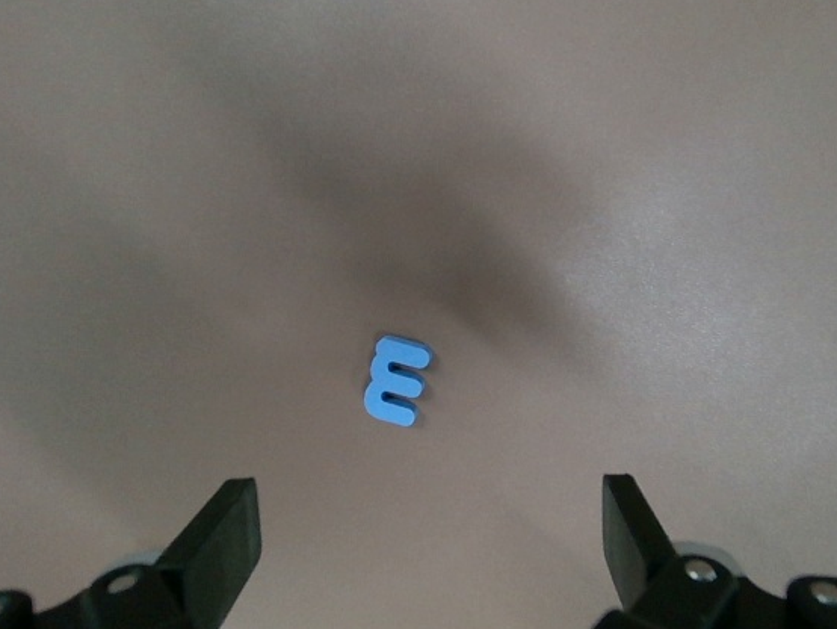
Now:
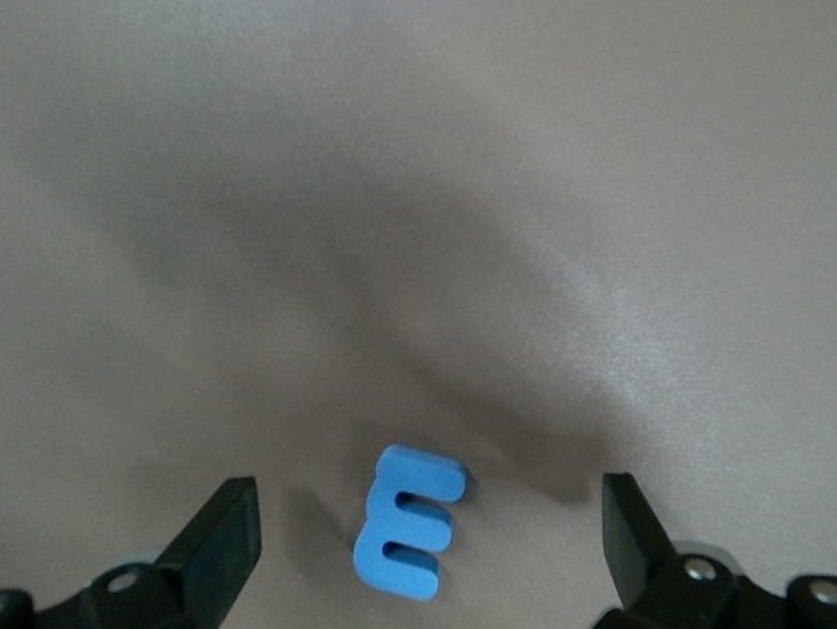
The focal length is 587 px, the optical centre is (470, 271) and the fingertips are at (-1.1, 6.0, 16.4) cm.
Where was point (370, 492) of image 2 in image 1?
[373, 363]
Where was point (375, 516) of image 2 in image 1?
[376, 377]
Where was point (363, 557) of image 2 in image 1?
[369, 400]
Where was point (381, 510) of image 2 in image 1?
[380, 374]
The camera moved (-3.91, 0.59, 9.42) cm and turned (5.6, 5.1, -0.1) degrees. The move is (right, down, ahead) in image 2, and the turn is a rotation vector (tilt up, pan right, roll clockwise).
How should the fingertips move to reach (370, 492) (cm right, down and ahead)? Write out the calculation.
In image 1: (373, 363)
Lens distortion: small
Without the rotation = (373, 363) rotated by (-5.6, -5.1, 0.1) degrees = (316, 425)
Disparity in y = 425 - 492 = -67 px
Pixels from centre = 425 - 271 = 154 px
Depth = (focal length · move down - pixels from centre · move ahead) / disparity = (587 · 0.59 - 154 · 9.42) / (-67) = (346.33 - 1450.68) / (-67) = -1104.35 / (-67) = 16.5 cm
Right of the camera = (x - centre x) · depth / focal length = (370 - 470) · 16.5 / 587 = -2.8 cm
Down from the camera = (y - centre y) · depth / focal length = (492 - 271) · 16.5 / 587 = 6.2 cm
Offset = (right, down, depth) - fingertips = (-2.8, 6.2, 16.5) - (-1.1, 6.0, 16.4) = (-1.7, 0.2, 0.1) cm
Between the fingers? yes
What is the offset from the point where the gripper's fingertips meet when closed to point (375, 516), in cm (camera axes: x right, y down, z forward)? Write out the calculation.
In image 1: (376, 377)
Lens distortion: small
Without the rotation = (376, 377) rotated by (-5.6, -5.1, 0.1) degrees = (318, 440)
Disparity in y = 440 - 516 = -76 px
Pixels from centre = 440 - 271 = 169 px
Depth = (focal length · move down - pixels from centre · move ahead) / disparity = (587 · 0.59 - 169 · 9.42) / (-76) = (346.33 - 1591.98) / (-76) = -1245.65 / (-76) = 16.4 cm
Right of the camera = (x - centre x) · depth / focal length = (375 - 470) · 16.4 / 587 = -2.7 cm
Down from the camera = (y - centre y) · depth / focal length = (516 - 271) · 16.4 / 587 = 6.8 cm
Offset = (right, down, depth) - fingertips = (-2.7, 6.8, 16.4) - (-1.1, 6.0, 16.4) = (-1.6, 0.8, 0.0) cm
Between the fingers? yes
